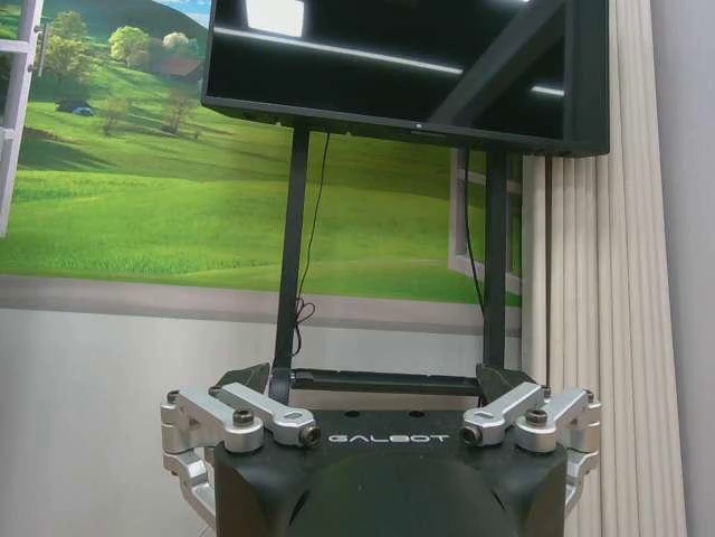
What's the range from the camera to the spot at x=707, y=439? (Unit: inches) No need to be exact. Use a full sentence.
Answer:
Relative to the camera, the spot at x=707, y=439 sits at a depth of 41 inches.
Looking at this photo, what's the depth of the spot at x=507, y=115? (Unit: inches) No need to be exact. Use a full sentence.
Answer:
As far as I can tell, the spot at x=507, y=115 is 41 inches from the camera.
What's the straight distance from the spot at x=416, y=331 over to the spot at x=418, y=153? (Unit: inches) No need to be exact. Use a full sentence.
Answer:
The spot at x=416, y=331 and the spot at x=418, y=153 are 20 inches apart.
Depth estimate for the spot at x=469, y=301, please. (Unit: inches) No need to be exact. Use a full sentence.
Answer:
The picture puts the spot at x=469, y=301 at a depth of 48 inches.
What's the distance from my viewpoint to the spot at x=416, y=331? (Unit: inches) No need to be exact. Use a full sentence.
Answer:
The picture puts the spot at x=416, y=331 at a depth of 47 inches.
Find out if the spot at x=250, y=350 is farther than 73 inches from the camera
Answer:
no
